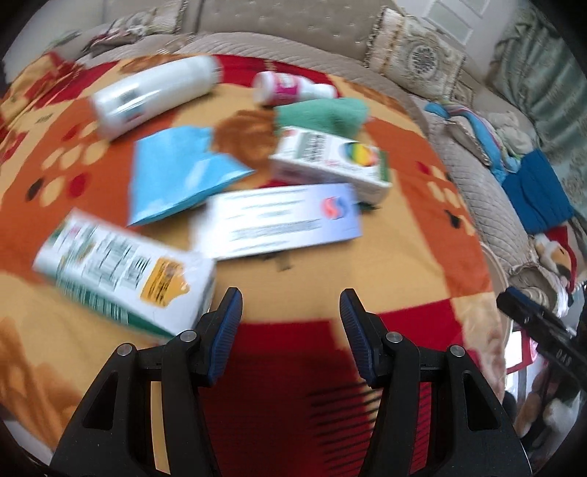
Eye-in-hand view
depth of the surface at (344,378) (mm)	129
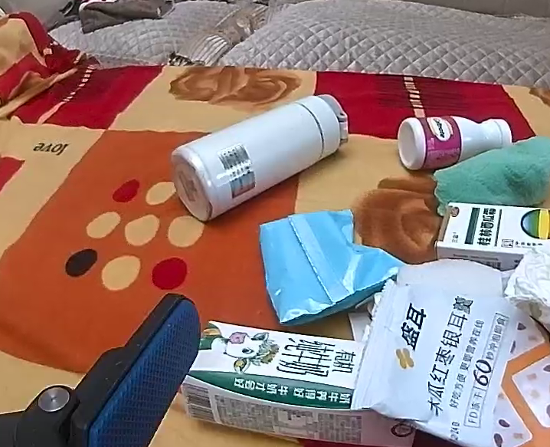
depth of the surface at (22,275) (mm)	357
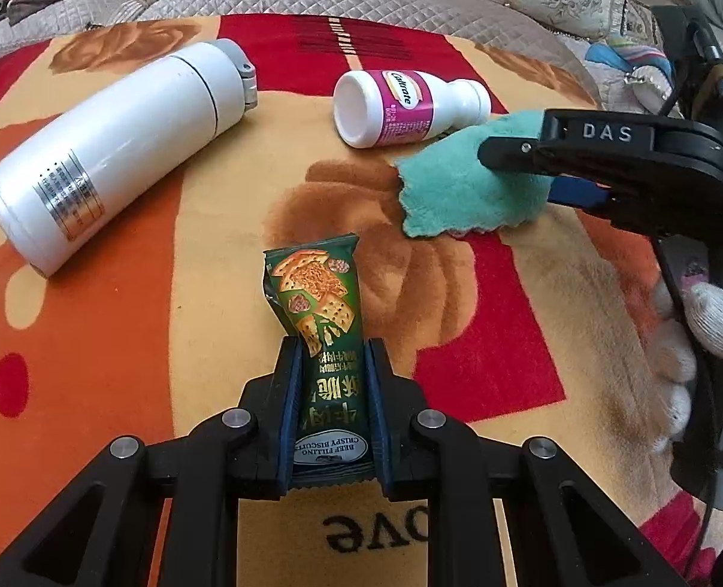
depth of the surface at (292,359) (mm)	102
